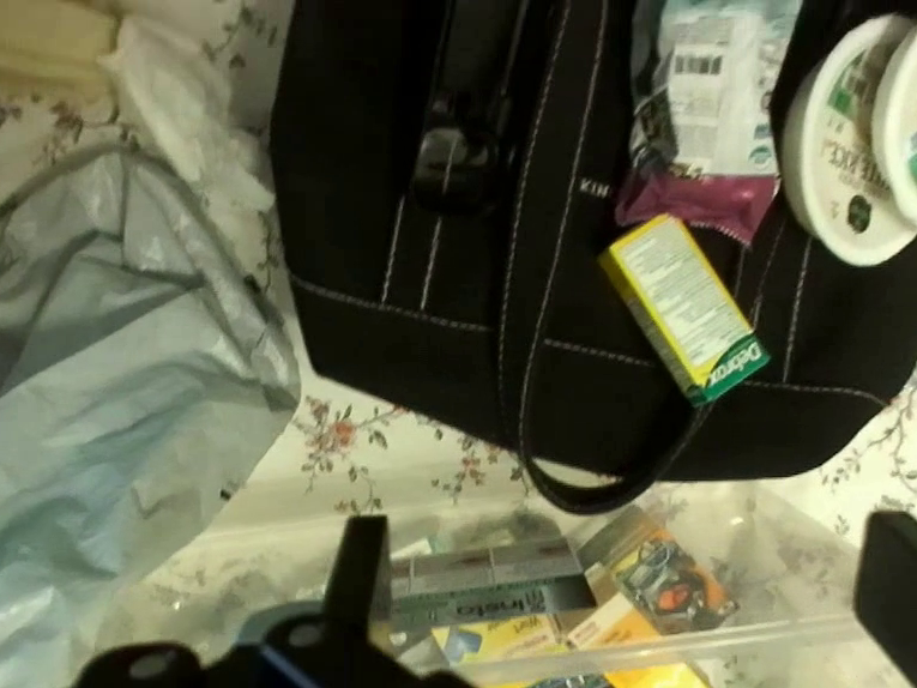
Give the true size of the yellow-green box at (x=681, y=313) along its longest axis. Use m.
about 0.105 m
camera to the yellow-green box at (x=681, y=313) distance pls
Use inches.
about 19.4 in
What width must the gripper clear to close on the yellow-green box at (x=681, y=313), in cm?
about 5.3 cm
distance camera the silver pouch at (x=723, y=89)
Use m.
about 0.454 m
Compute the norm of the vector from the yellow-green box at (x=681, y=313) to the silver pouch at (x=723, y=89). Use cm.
about 11.7 cm
